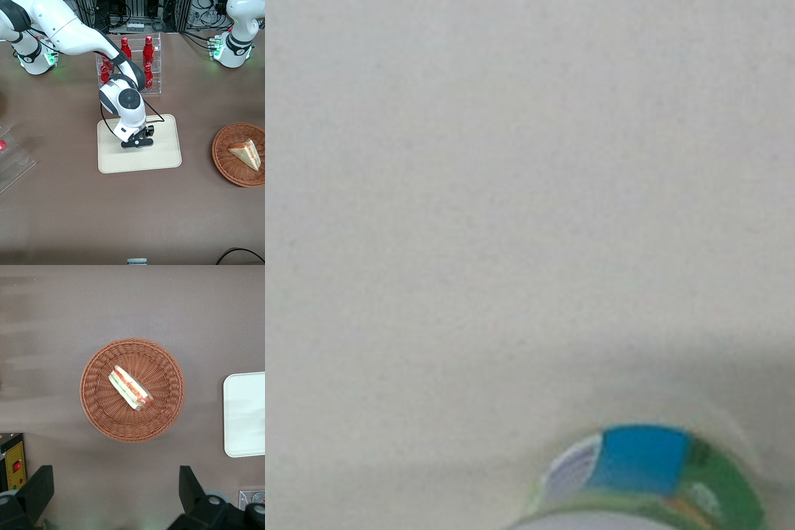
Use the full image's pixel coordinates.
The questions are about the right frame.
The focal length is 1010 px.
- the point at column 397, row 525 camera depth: 22.3 centimetres.
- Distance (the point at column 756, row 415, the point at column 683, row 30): 8.0 centimetres.
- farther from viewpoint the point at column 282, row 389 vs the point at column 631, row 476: The point at column 282, row 389.
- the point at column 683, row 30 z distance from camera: 20.3 centimetres.
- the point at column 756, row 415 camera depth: 20.5 centimetres.
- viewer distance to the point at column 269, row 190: 22.4 centimetres.
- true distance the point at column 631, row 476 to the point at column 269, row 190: 10.2 centimetres.
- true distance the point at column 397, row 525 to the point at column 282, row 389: 3.9 centimetres.
